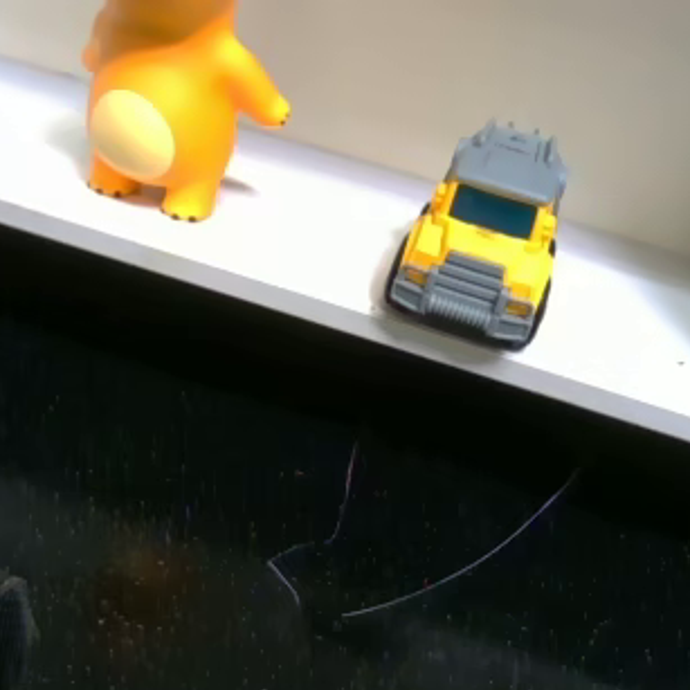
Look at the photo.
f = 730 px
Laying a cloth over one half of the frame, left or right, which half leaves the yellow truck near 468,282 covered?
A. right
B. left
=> A.
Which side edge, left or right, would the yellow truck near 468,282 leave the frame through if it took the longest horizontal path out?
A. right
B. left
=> B.
